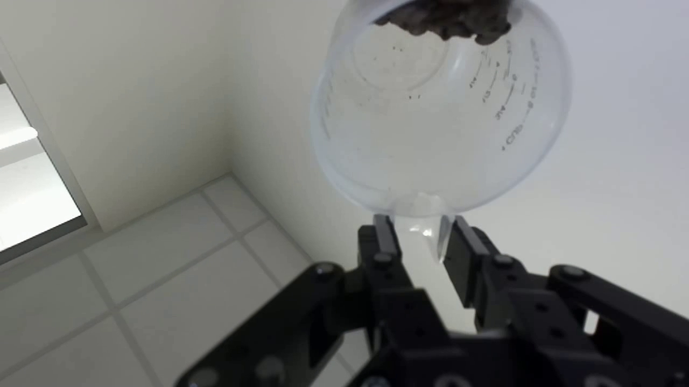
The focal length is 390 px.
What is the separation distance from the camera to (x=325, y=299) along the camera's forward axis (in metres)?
0.106

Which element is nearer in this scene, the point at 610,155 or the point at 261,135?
the point at 610,155

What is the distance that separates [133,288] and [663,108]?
1396mm

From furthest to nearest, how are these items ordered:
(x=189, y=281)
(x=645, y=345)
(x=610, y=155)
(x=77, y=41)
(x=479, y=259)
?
(x=189, y=281) > (x=77, y=41) > (x=610, y=155) > (x=479, y=259) > (x=645, y=345)

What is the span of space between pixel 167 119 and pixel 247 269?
56.2 centimetres

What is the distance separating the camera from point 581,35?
44.2 centimetres

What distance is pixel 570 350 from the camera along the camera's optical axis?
0.273ft

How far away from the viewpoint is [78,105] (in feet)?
3.035

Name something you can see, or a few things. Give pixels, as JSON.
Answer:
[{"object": "jug", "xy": [431, 135]}]

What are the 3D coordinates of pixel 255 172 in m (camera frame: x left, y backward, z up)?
(0.299, -1.338, 0.076)

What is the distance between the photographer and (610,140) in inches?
18.87

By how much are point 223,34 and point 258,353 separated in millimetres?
1080

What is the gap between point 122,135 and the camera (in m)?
1.069

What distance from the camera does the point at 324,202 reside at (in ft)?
3.568

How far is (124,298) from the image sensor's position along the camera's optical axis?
4.144 ft

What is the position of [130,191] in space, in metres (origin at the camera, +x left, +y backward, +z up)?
(0.679, -1.257, 0.009)

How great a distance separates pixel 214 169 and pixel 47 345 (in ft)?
2.386

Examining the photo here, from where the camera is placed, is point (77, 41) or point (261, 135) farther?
point (261, 135)
